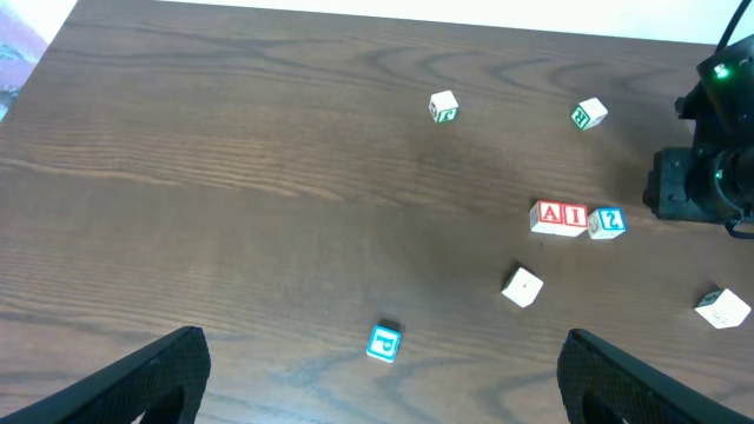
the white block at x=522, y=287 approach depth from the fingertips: 27.8 centimeters
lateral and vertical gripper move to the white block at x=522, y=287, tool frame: right: 16.0 centimeters, then down: 19.3 centimeters
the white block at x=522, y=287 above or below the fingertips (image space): above
